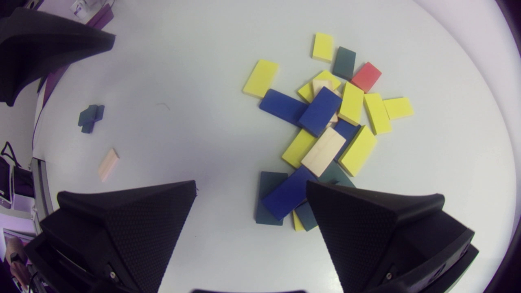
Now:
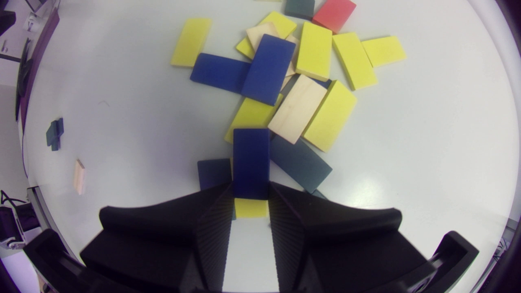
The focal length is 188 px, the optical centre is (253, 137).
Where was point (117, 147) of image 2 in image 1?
[170, 146]
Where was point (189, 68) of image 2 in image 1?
[258, 97]
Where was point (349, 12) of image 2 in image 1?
[376, 78]
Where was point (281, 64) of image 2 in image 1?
[329, 109]
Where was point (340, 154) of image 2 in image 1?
[363, 180]
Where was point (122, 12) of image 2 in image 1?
[194, 34]
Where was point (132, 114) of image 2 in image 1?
[196, 122]
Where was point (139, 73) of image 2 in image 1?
[209, 90]
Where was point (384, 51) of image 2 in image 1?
[398, 108]
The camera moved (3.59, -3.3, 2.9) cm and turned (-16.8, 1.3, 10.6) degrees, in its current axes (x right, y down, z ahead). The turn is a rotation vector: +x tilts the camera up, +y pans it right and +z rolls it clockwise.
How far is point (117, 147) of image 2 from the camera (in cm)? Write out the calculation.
Same point in image 1: (170, 146)
Lens distortion: too large to triangulate
Depth by eye ~ 13.3 cm
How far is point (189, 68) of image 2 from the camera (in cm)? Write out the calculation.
Same point in image 1: (258, 97)
Lens distortion: too large to triangulate
Depth by eye ~ 12.4 cm
